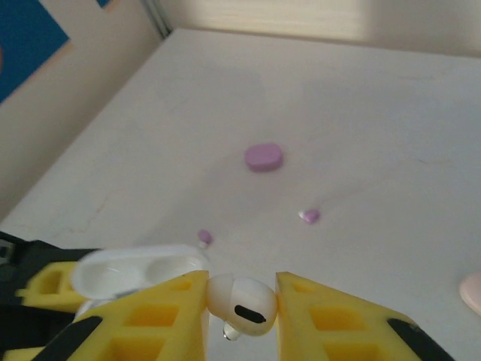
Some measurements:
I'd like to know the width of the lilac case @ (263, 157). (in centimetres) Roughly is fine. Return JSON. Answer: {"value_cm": 6}
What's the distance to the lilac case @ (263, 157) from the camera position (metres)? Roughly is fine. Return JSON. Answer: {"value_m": 0.47}
